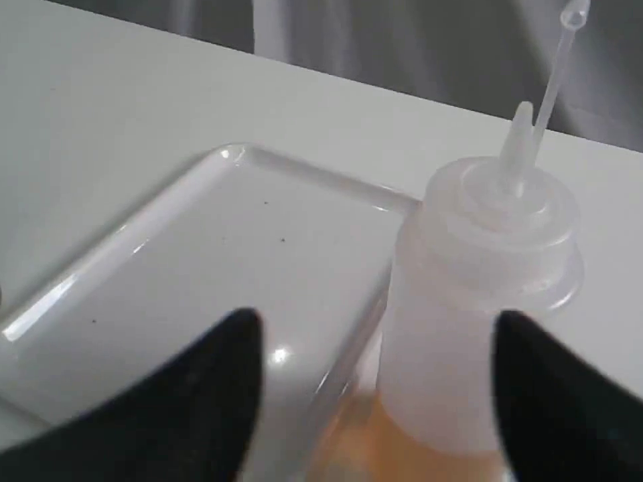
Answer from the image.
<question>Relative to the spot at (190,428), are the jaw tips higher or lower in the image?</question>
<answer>Higher</answer>
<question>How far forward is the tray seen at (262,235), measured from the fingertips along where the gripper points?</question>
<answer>12.0in</answer>
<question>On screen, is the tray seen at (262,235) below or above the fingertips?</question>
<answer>Above</answer>
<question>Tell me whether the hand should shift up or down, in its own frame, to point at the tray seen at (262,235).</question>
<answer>Down</answer>
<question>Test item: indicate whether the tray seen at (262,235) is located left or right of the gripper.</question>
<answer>Left</answer>
